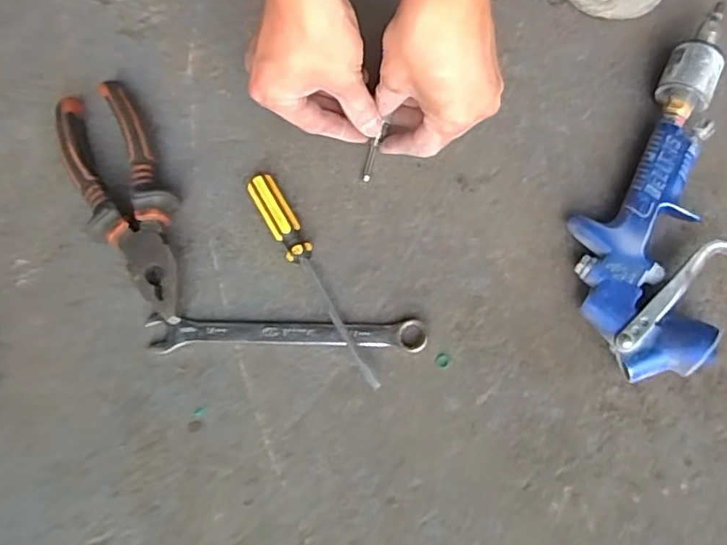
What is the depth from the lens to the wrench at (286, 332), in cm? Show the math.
Edges: (153, 334), (427, 336)
True size parallel to the image plane ≈ 18.1 cm
Apparent size = √((427 − 153)² + (336 − 334)²) = 274 px
Focal length ≈ 580 px
Depth = focal length × true size / apparent size = 580 × 18.1 / 274 = 38.3 cm
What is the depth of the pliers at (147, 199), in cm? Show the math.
Edges: (79, 96), (159, 319)
True size parallel to the image plane ≈ 16.6 cm
Apparent size = √((159 − 79)² + (319 − 96)²) = 237 px
Depth = focal length × true size / apparent size = 580 × 16.6 / 237 = 40.6 cm
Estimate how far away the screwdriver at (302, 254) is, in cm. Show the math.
Edges: (254, 175), (378, 388)
True size parallel to the image plane ≈ 16.6 cm
Apparent size = √((378 − 254)² + (388 − 175)²) = 246 px
Depth = focal length × true size / apparent size = 580 × 16.6 / 246 = 39.1 cm
